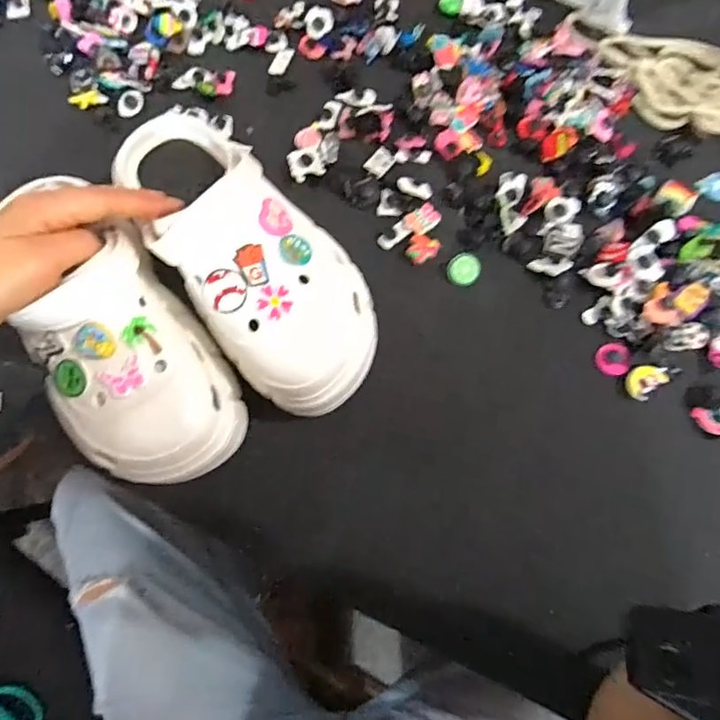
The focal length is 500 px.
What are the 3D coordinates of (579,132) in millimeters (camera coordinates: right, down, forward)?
(200, -208, 451)

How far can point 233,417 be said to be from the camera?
344 millimetres

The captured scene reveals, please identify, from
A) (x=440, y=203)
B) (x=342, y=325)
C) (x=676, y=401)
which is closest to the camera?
(x=342, y=325)

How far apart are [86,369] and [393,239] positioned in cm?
25.7

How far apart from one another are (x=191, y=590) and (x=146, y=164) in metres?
0.438

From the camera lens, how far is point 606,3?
46.2 centimetres

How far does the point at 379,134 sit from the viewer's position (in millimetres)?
457

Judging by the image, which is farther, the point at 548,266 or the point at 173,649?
the point at 173,649

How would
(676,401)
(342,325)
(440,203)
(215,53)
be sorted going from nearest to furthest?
(342,325), (676,401), (440,203), (215,53)

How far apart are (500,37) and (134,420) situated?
18.48 inches

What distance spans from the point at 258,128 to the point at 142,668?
0.553 m

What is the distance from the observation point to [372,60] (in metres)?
0.482

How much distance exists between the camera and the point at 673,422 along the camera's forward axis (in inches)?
15.09

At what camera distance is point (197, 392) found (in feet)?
1.088

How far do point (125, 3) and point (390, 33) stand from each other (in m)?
0.273

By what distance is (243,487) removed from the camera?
598 mm

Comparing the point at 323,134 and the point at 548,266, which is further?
the point at 323,134

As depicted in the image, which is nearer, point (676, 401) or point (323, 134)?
point (676, 401)

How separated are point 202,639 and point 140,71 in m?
0.583

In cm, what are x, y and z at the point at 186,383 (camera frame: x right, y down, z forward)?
(-11.5, 1.6, 32.8)

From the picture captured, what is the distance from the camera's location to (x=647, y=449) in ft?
1.276

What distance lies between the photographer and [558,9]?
507 mm

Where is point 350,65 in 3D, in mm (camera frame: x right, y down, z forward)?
(-9, -287, 482)
